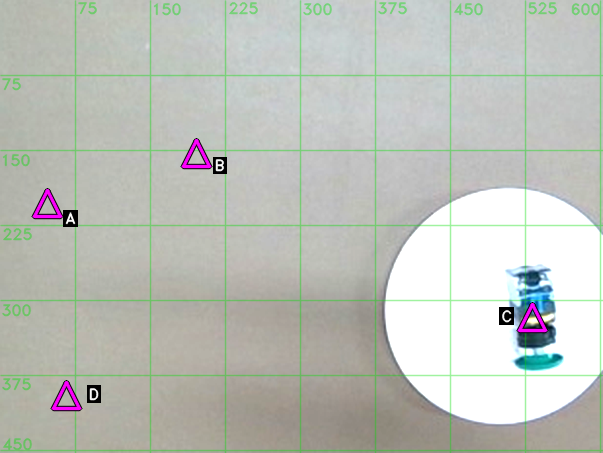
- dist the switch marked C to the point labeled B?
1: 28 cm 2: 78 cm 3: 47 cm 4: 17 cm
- 1
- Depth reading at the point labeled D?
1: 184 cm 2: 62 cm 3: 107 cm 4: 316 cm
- 2
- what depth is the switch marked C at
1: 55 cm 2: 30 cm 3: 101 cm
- 1
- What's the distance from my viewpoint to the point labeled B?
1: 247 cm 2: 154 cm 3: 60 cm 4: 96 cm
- 3
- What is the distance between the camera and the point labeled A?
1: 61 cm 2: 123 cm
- 1
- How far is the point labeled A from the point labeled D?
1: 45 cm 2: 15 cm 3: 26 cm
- 2
